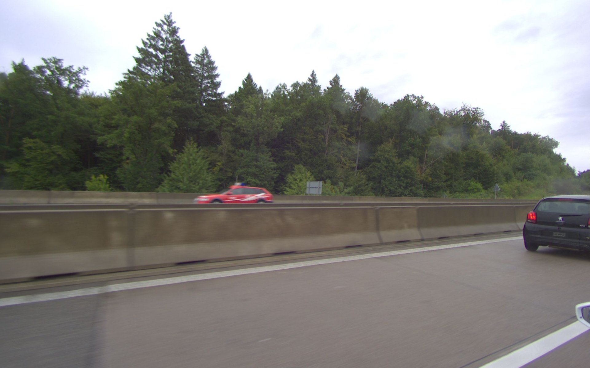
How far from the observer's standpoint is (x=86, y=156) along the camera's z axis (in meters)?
68.8

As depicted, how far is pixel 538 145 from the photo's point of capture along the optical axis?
622cm

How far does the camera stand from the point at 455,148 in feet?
259

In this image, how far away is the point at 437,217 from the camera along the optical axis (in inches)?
387

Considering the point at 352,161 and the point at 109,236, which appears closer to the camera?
the point at 109,236

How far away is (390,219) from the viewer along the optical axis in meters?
8.72

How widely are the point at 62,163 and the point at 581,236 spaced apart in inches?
2397

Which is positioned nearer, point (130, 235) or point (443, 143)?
point (130, 235)

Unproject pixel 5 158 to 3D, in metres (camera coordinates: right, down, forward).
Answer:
(-45.27, -4.21, 46.89)

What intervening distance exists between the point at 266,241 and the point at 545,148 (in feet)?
19.5

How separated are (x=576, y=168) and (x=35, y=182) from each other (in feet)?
179

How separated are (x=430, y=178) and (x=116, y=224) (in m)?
69.6

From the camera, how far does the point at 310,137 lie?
64149 mm

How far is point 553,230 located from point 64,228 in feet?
29.1

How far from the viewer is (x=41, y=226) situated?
474 centimetres

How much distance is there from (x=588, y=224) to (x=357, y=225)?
178 inches

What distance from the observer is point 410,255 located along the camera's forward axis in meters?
6.79

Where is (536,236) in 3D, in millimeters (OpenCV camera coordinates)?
(4861, 979, 6161)

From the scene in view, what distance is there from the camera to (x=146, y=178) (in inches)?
1682

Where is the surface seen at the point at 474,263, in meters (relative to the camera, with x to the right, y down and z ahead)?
(3.96, 1.66, 6.76)

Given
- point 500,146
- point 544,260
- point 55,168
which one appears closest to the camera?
point 544,260

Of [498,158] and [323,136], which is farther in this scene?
[323,136]

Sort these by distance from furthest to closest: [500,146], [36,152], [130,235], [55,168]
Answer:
[55,168]
[36,152]
[500,146]
[130,235]
